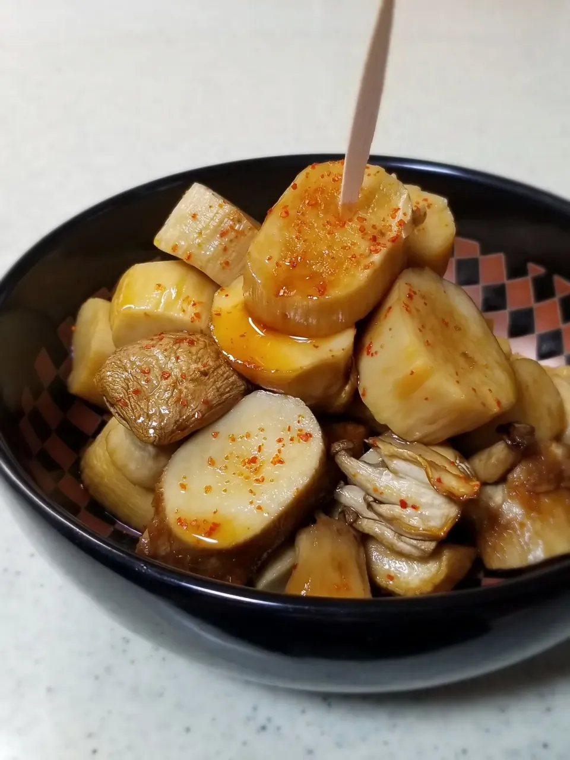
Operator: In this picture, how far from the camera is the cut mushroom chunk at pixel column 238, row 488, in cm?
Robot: 19.4 centimetres
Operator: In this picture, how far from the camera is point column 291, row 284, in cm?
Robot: 19.7 centimetres
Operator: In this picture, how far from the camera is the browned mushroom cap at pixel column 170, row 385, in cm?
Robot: 20.2 centimetres
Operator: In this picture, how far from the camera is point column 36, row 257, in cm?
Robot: 22.8 centimetres
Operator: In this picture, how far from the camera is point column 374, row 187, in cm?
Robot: 20.6 centimetres
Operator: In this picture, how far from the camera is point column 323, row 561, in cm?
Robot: 18.8 centimetres
